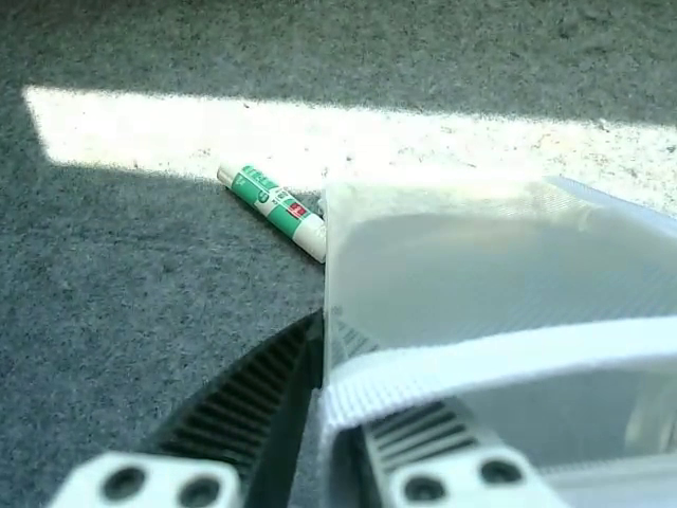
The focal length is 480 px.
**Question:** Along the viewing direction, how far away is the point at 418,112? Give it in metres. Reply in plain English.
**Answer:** Its depth is about 0.291m.

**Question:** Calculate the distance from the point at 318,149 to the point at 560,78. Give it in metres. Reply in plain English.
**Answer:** approx 0.152m

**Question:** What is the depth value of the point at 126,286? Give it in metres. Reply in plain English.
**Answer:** The depth is 0.279m.

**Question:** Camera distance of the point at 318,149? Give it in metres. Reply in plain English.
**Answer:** Roughly 0.290m from the viewpoint.

